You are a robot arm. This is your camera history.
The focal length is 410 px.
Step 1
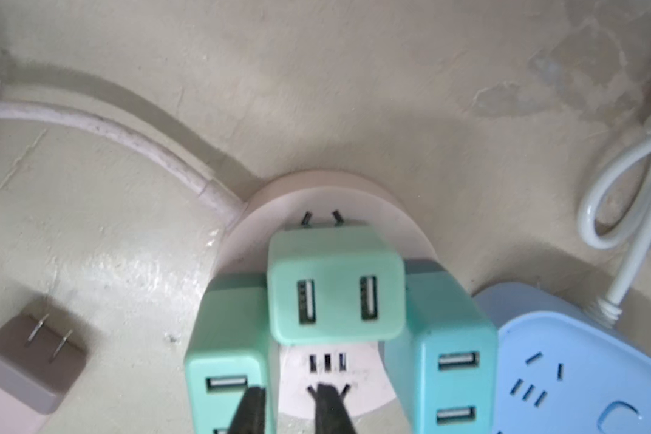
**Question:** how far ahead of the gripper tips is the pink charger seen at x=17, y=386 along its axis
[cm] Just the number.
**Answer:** 6.3

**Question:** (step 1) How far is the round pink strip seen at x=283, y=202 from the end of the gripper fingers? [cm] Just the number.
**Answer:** 7.8

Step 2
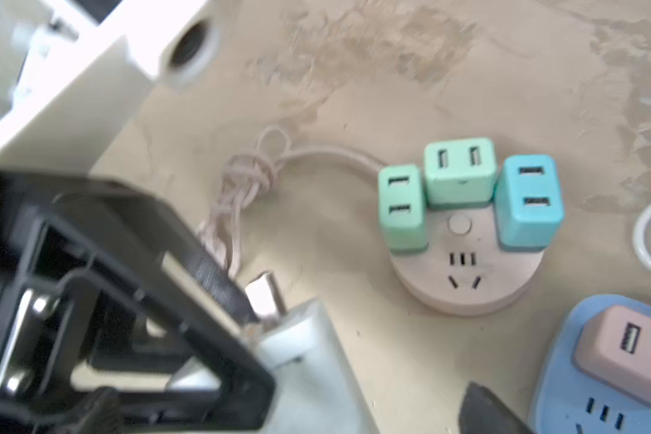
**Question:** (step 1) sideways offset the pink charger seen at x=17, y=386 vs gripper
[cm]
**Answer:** 11.9 left

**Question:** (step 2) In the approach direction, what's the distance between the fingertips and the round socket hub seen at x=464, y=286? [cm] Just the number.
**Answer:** 13.8

